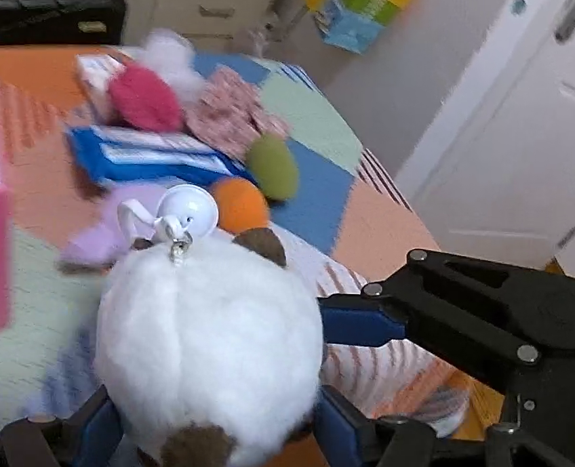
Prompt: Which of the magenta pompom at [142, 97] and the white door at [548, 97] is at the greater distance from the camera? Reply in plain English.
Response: The more distant is the white door.

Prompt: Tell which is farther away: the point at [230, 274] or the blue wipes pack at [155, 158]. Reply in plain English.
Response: I'd go with the blue wipes pack at [155, 158].

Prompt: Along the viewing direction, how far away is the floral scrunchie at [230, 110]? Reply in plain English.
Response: I'd say 39.8 cm.

